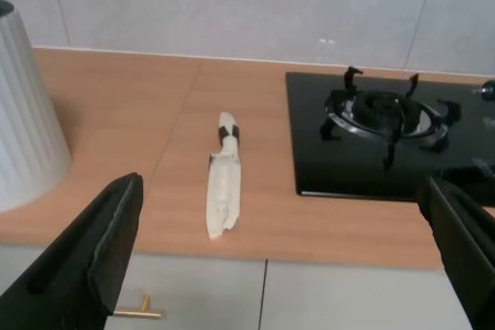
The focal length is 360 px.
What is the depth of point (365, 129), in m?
0.60
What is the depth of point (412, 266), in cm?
40.6
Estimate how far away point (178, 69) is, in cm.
76.8
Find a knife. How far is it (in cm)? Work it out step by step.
Location: (224, 189)
Opposite edges: (209, 176), (240, 176)
Span in pixels = 240 - 209 = 31 px
Actual span ≈ 4.0 cm
Depth = focal length × actual span / span in pixels = 360 × 4.0 / 31 = 46.5 cm
